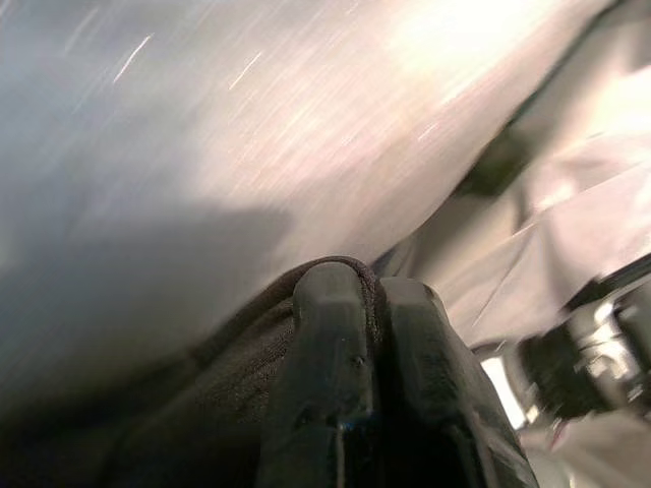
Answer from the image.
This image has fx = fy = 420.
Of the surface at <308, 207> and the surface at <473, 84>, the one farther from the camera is the surface at <473, 84>.
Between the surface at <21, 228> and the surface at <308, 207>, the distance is 0.11 m.
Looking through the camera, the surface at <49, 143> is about 0.10 m away.
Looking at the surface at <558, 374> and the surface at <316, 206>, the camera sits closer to the surface at <316, 206>.
